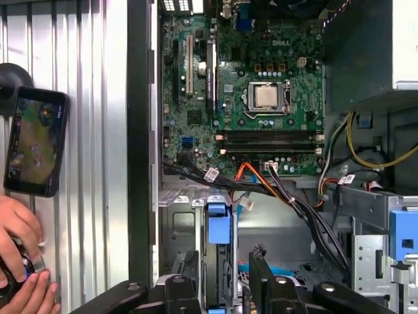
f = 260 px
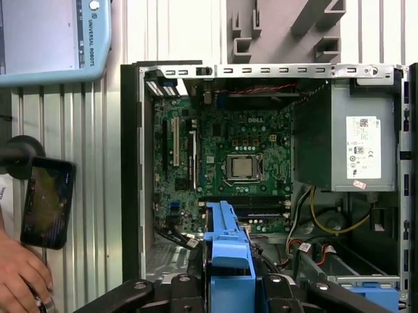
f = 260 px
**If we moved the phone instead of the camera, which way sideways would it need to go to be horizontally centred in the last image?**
right

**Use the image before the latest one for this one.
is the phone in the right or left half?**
left

